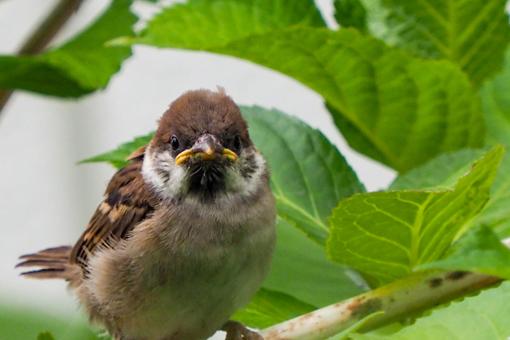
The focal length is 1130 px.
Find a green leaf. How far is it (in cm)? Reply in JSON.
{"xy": [353, 84], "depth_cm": 28.9}
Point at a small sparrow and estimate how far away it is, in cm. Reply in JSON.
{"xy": [178, 236], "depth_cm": 31.6}
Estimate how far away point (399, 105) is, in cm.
29.5
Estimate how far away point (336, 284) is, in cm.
29.0
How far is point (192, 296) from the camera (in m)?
0.315
